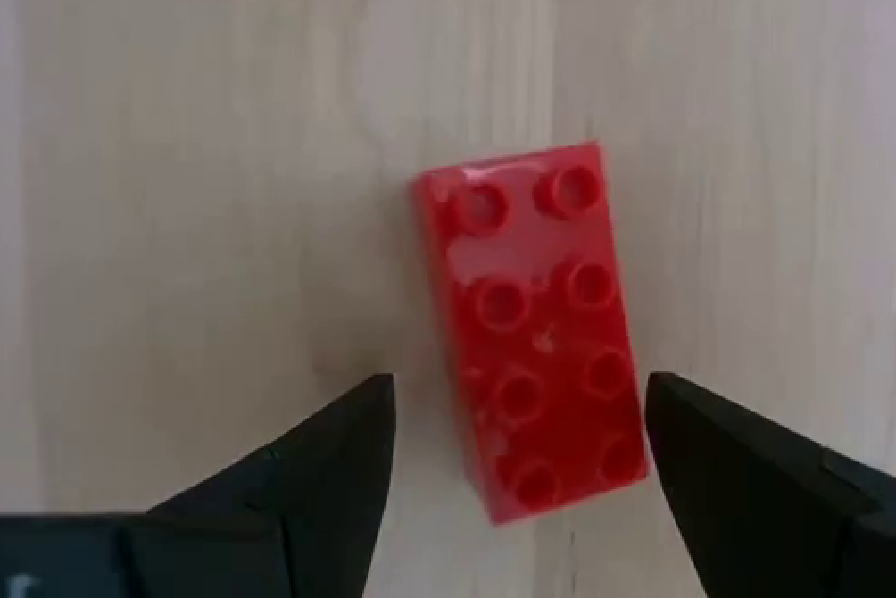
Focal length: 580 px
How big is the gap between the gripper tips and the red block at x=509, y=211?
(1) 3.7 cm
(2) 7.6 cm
(1)
